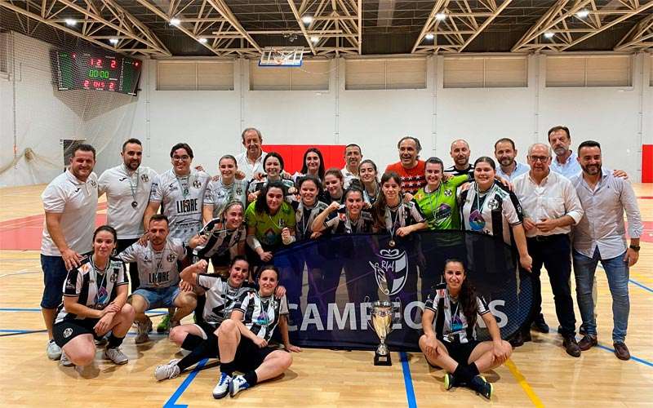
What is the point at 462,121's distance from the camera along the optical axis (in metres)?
23.4

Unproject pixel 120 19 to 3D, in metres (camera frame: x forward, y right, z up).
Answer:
(18.64, -7.75, 6.96)

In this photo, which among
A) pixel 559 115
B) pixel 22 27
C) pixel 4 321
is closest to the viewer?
pixel 4 321

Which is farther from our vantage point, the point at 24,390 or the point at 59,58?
the point at 59,58

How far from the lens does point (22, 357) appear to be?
4480mm

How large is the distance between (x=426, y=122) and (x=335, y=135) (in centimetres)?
439

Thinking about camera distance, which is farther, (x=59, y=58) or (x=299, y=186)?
(x=59, y=58)

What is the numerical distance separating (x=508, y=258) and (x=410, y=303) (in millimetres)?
997

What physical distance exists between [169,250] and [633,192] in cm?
440

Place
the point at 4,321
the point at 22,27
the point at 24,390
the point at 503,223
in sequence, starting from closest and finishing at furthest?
the point at 24,390 → the point at 503,223 → the point at 4,321 → the point at 22,27

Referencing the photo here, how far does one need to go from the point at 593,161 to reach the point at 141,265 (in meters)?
4.36

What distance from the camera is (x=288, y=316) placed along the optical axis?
4.73 meters

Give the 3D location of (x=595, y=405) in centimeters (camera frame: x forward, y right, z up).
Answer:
(356, 193, -145)

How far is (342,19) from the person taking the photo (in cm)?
1789

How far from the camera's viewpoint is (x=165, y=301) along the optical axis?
16.1 ft

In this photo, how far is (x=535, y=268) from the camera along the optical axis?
471cm

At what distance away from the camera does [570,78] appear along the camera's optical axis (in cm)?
2306

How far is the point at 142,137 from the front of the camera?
80.5 ft

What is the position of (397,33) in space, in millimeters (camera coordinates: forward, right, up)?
(22875, 3297, 7895)

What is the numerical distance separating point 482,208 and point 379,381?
1.81 metres

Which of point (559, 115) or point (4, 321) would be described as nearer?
point (4, 321)

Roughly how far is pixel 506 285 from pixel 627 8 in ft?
63.9

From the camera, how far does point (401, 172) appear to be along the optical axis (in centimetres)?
541
